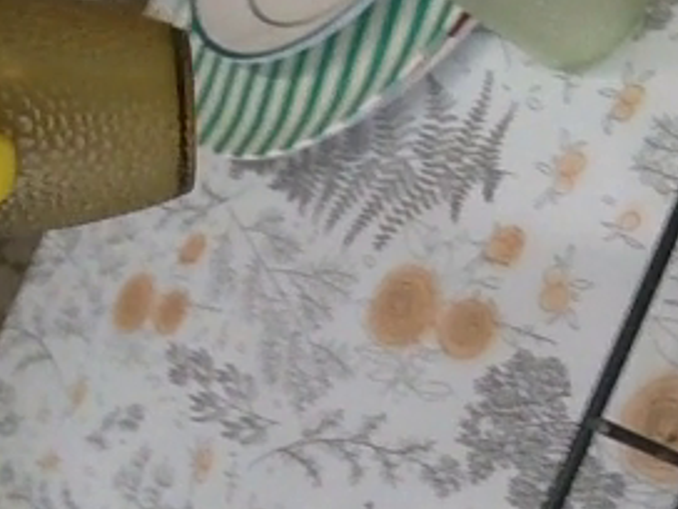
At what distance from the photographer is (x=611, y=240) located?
39.2 cm

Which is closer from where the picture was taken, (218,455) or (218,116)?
(218,455)

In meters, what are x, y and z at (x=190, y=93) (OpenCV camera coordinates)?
(-0.042, -0.045, 0.283)

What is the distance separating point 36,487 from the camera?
1.973 feet

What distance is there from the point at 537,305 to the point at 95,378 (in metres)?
0.310

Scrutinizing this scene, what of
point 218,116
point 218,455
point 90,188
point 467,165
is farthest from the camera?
point 218,116

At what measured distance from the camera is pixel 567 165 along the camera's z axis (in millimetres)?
423

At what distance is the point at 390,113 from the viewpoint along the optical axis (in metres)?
0.513

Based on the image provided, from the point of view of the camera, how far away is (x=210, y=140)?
0.571 m

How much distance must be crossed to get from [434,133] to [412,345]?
0.109 m

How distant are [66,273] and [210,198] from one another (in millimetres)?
145

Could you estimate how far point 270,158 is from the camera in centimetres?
52.6

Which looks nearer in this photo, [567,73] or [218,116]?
[567,73]

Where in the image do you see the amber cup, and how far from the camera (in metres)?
(41,83), 0.260 metres

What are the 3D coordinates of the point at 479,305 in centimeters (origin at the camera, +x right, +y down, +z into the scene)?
(6.1, 2.3, 42.4)

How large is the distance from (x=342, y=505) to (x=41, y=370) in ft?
0.977

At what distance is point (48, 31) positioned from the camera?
0.267 meters

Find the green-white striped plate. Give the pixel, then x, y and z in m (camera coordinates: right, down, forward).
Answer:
(332, 83), at (-0.003, -0.087, 0.519)

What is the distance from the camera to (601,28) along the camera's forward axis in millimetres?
414
